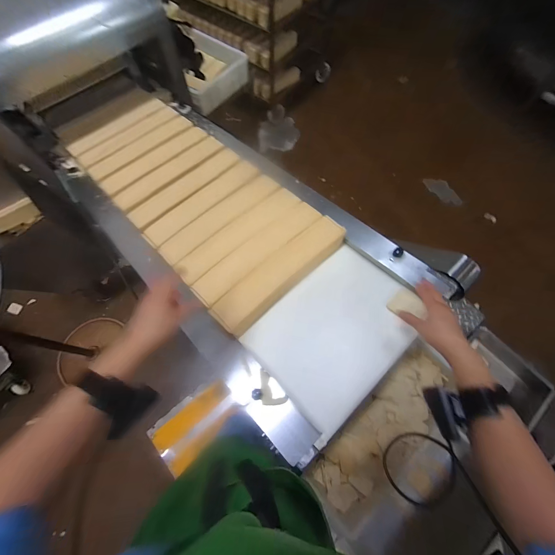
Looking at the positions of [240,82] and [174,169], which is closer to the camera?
[174,169]

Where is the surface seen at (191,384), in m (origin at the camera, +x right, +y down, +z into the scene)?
(-0.433, 0.539, 1.321)

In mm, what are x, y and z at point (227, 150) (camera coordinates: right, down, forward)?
(-160, -407, 843)

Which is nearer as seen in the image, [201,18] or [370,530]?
[370,530]

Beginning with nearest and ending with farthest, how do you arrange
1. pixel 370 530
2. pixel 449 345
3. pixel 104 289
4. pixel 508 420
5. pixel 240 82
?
pixel 508 420, pixel 449 345, pixel 370 530, pixel 240 82, pixel 104 289

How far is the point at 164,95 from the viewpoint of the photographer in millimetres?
1114

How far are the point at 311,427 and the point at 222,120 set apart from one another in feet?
7.338

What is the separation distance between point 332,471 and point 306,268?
2.450 ft

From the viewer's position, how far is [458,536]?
2.293 ft

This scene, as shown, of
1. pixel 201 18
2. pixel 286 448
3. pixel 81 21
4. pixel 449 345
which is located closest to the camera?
pixel 449 345

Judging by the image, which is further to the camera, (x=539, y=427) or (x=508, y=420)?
(x=539, y=427)

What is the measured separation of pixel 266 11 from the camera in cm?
157.7

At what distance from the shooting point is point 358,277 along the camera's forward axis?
2.038ft

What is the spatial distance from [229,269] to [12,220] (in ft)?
4.938

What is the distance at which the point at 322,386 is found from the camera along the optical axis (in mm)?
561

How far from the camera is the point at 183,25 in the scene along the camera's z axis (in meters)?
1.458

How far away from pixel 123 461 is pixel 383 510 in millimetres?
1056

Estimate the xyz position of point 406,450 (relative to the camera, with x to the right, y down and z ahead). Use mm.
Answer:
(440, 590, 896)

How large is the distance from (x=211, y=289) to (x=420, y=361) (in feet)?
2.751

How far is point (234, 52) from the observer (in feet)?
4.949

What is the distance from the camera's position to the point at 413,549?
34.11 inches

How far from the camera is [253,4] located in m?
1.607

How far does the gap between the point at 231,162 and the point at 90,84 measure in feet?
2.347
